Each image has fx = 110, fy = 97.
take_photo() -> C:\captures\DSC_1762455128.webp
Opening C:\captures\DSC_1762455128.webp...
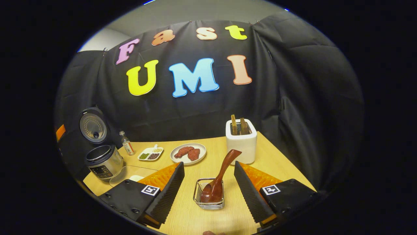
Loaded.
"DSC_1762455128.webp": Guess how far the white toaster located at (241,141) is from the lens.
About 14.8 in.

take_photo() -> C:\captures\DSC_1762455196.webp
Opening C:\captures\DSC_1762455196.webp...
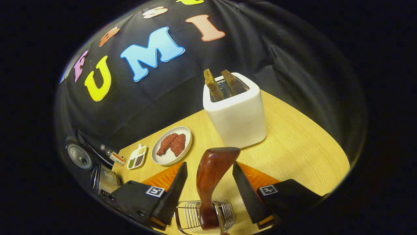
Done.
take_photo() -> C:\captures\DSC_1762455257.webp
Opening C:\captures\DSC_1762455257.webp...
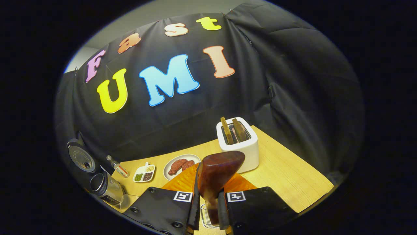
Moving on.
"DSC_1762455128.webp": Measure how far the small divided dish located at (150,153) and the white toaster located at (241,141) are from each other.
About 22.0 in.

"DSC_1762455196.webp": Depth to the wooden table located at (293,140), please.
About 8.6 in.

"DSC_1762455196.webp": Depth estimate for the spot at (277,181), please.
About 2.9 in.

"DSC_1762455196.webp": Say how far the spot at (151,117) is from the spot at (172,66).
About 14.7 in.

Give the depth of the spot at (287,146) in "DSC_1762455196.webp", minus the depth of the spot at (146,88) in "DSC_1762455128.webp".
-17.8 in.

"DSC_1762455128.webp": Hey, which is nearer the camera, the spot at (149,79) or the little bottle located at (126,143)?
The little bottle located at (126,143).

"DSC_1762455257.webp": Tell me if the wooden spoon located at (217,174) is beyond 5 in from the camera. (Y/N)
N.

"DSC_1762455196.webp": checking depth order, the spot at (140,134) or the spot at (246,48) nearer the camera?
The spot at (246,48).

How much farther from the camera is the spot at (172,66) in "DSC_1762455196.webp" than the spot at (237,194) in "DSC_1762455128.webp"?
8.5 in.

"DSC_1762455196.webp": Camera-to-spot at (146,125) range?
About 23.9 in.

